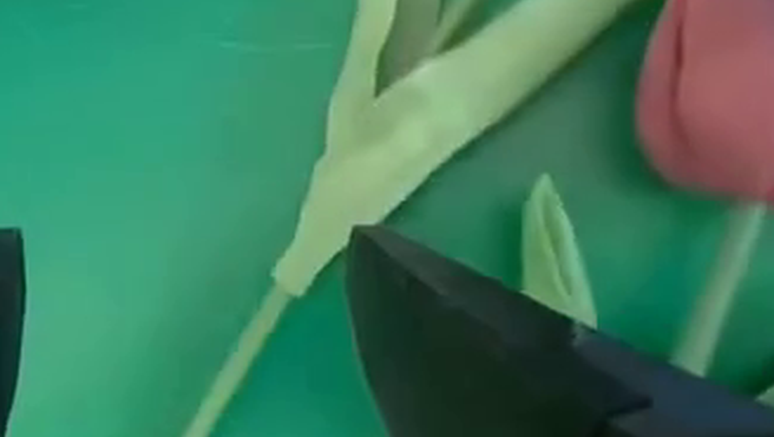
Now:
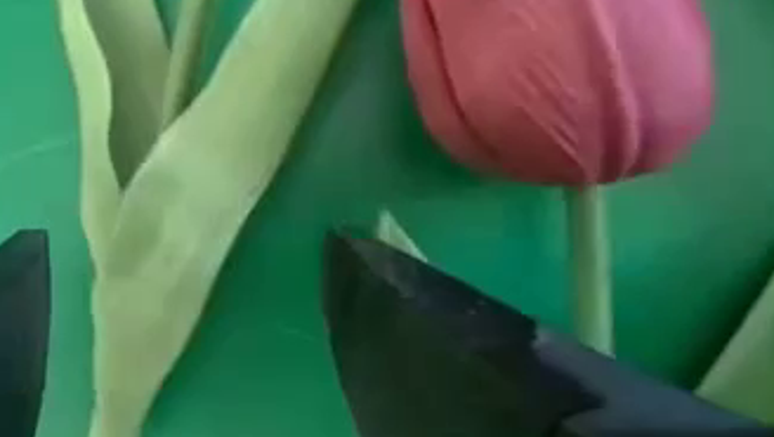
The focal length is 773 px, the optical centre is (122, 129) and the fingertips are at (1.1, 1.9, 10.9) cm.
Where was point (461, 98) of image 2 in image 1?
[677, 113]
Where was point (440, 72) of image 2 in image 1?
[670, 87]
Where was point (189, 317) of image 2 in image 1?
[401, 193]
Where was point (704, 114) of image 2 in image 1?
out of view
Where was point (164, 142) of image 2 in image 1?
[425, 68]
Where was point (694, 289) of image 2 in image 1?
out of view
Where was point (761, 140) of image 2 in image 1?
out of view
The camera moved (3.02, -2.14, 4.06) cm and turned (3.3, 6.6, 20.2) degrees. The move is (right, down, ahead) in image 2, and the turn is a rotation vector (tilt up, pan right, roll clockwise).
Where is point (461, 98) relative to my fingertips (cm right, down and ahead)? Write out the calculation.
Same point in image 1: (677, 113)
Lens distortion: small
Without the rotation = (677, 113) rotated by (-3.3, -6.6, -20.2) degrees = (522, -5)
Parallax in y = -5 - 98 = -103 px
Pixels from centre = -5 - 129 = -134 px
Depth = (focal length * move down - pixels from centre * move ahead) / parallax = (773 * (-2.14) - (-134) * 4.06) / (-103) = (-1654.22 - (-544.04)) / (-103) = -1110.18 / (-103) = 10.8 cm
Right of the camera = (x - centre x) * depth / focal length = (461 - 122) * 10.8 / 773 = 4.7 cm
Down from the camera = (y - centre y) * depth / focal length = (98 - 129) * 10.8 / 773 = -0.4 cm
Offset = (right, down, depth) - fingertips = (4.7, -0.4, 10.8) - (1.1, 1.9, 10.9) = (3.6, -2.3, -0.1) cm
Between the fingers? no
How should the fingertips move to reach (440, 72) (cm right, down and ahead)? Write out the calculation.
Same point in image 1: (670, 87)
Lens distortion: small
Without the rotation = (670, 87) rotated by (-3.3, -6.6, -20.2) degrees = (508, -26)
Parallax in y = -26 - 72 = -98 px
Pixels from centre = -26 - 129 = -155 px
Depth = (focal length * move down - pixels from centre * move ahead) / parallax = (773 * (-2.14) - (-155) * 4.06) / (-98) = (-1654.22 - (-629.3)) / (-98) = -1024.92 / (-98) = 10.5 cm
Right of the camera = (x - centre x) * depth / focal length = (440 - 122) * 10.5 / 773 = 4.3 cm
Down from the camera = (y - centre y) * depth / focal length = (72 - 129) * 10.5 / 773 = -0.8 cm
Offset = (right, down, depth) - fingertips = (4.3, -0.8, 10.5) - (1.1, 1.9, 10.9) = (3.2, -2.7, -0.4) cm
Between the fingers? no
